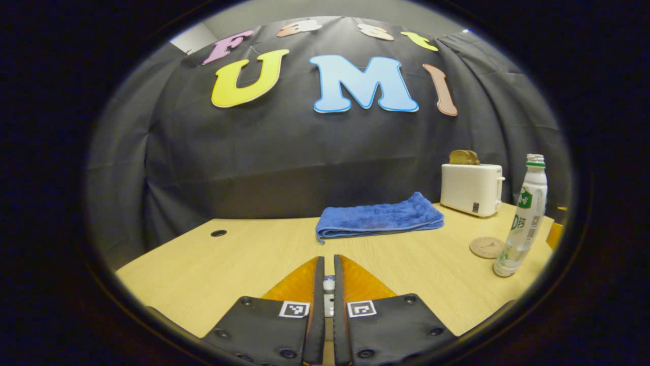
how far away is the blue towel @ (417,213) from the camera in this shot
40.2 cm
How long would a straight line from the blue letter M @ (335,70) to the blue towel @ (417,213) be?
63.5 cm
